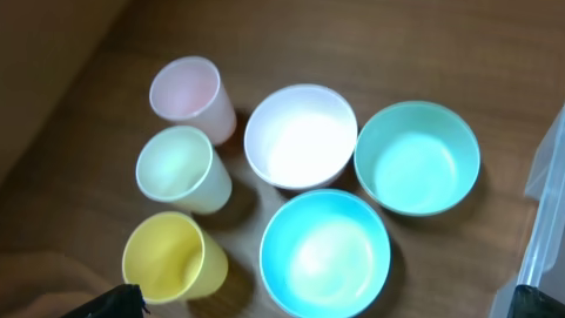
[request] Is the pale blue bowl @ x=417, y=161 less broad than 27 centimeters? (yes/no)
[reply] yes
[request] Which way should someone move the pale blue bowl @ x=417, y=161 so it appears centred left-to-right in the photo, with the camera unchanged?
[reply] left
